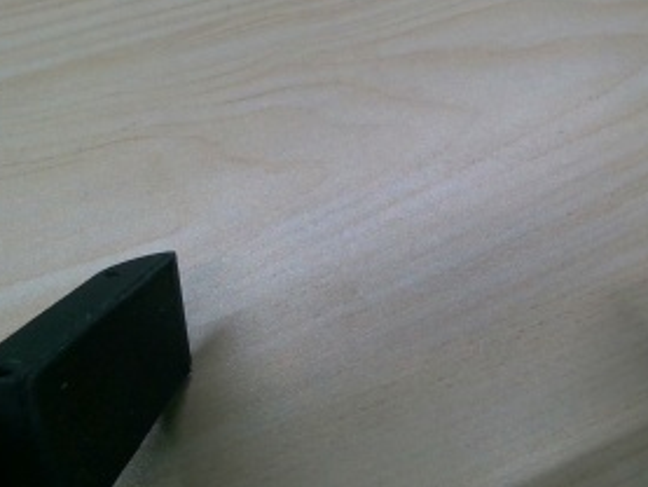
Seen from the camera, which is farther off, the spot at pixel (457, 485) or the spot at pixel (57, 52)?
the spot at pixel (57, 52)
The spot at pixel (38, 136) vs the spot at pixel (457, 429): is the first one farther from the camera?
yes
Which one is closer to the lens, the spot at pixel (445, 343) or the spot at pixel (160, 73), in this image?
the spot at pixel (445, 343)
